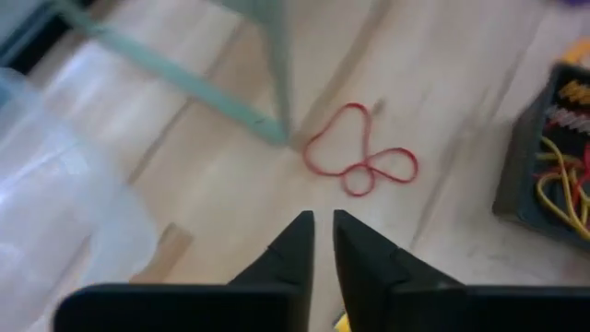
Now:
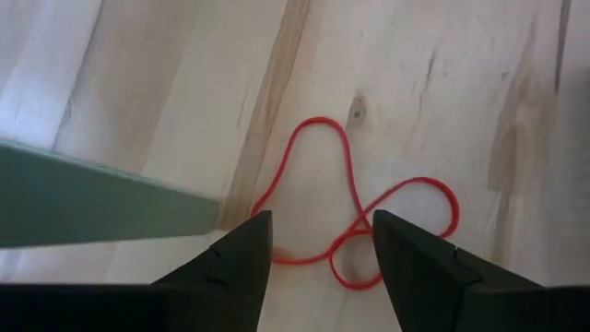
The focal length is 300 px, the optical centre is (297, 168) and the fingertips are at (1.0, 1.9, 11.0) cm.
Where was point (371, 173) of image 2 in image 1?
[376, 140]
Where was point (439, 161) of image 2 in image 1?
[415, 144]
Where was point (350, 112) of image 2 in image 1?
[374, 106]
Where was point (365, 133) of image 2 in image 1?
[379, 119]
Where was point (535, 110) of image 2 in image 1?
[472, 133]
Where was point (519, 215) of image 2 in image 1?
[448, 185]
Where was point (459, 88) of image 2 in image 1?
[436, 112]
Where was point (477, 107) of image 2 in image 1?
[442, 124]
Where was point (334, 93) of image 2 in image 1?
[368, 94]
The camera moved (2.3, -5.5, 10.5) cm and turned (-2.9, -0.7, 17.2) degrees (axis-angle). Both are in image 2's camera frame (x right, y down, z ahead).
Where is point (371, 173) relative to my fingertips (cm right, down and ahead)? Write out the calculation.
Same point in image 1: (376, 140)
Lens distortion: small
With the camera's turn undone = (376, 140) rotated by (2.9, 0.7, -17.2) degrees = (366, 102)
Shift in y = 102 - 173 = -71 px
Pixels from centre = 102 - 168 = -66 px
Depth = (focal length * move down - pixels from centre * move ahead) / shift = (300 * (-5.5) - (-66) * 10.5) / (-71) = (-1650 - (-693)) / (-71) = -957 / (-71) = 13.5 cm
Right of the camera = (x - centre x) * depth / focal length = (371 - 297) * 13.5 / 300 = 3.3 cm
Down from the camera = (y - centre y) * depth / focal length = (173 - 168) * 13.5 / 300 = 0.2 cm
Offset = (right, down, depth) - fingertips = (3.3, 0.2, 13.5) - (1.0, 1.9, 11.0) = (2.3, -1.7, 2.5) cm
Is that point where the fingertips would close? no
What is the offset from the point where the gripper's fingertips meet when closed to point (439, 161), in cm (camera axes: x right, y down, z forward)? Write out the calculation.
Same point in image 1: (415, 144)
Lens distortion: small
With the camera's turn undone = (415, 144) rotated by (2.9, 0.7, -17.2) degrees = (405, 94)
Shift in y = 94 - 161 = -67 px
Pixels from centre = 94 - 168 = -74 px
Depth = (focal length * move down - pixels from centre * move ahead) / shift = (300 * (-5.5) - (-74) * 10.5) / (-67) = (-1650 - (-777)) / (-67) = -873 / (-67) = 13.0 cm
Right of the camera = (x - centre x) * depth / focal length = (439 - 297) * 13.0 / 300 = 6.2 cm
Down from the camera = (y - centre y) * depth / focal length = (161 - 168) * 13.0 / 300 = -0.3 cm
Offset = (right, down, depth) - fingertips = (6.2, -0.3, 13.0) - (1.0, 1.9, 11.0) = (5.2, -2.2, 2.0) cm
Is that point where the fingertips would close? no
